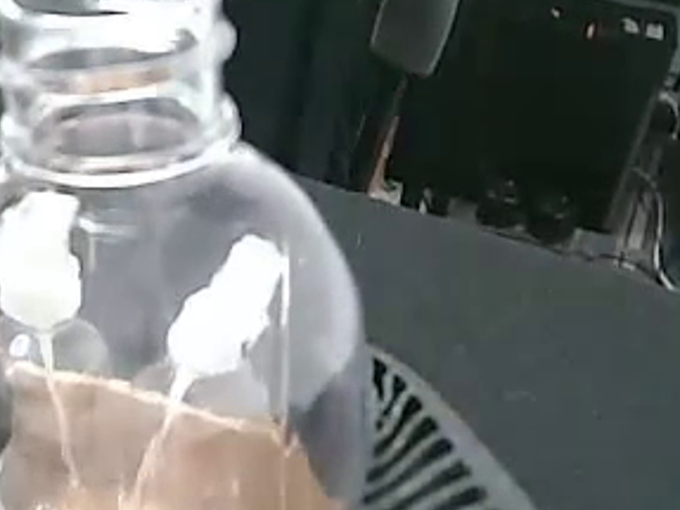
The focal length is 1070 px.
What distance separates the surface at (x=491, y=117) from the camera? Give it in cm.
That's 159.9 centimetres.
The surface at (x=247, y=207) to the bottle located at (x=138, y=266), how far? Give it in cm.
About 1.3 centimetres, straight-line.
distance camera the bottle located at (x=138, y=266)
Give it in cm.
Close to 10.2 centimetres.
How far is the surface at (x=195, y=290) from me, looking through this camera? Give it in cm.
It's roughly 10.4 centimetres from the lens.
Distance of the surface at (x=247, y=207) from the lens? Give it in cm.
That's 10.7 centimetres.
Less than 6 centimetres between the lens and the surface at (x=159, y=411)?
no
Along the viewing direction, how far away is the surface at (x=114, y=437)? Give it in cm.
Somewhere near 10.2 centimetres.
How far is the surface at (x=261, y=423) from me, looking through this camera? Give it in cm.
About 10.7 centimetres from the camera.
